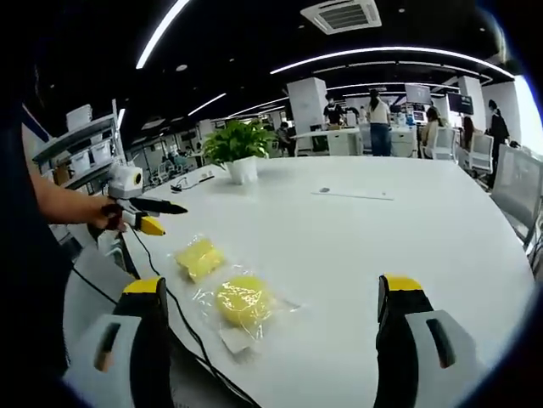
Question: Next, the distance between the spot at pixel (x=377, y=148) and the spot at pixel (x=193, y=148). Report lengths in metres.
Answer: ~5.67 m

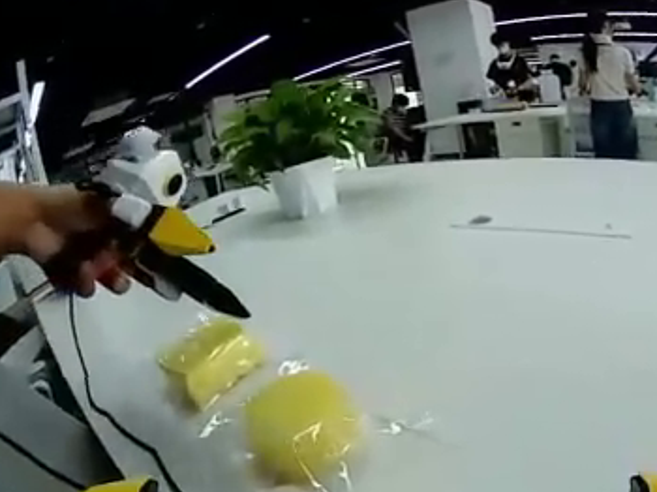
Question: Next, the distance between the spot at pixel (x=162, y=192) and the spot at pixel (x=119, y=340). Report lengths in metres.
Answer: ~0.37 m

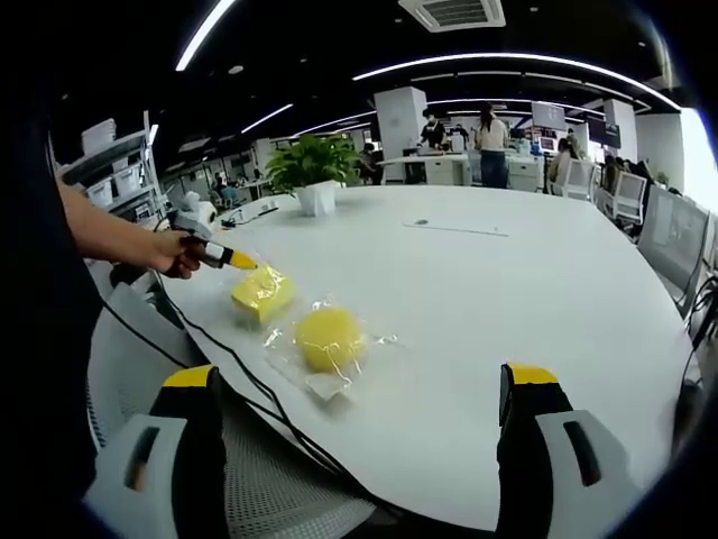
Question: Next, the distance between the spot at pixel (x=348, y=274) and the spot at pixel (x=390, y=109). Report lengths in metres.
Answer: ~5.93 m

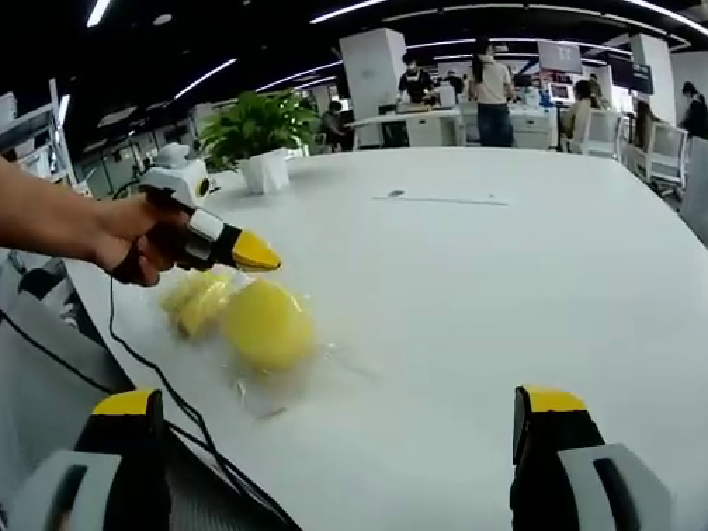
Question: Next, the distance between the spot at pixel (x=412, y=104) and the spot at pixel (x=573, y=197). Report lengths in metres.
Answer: ~3.95 m

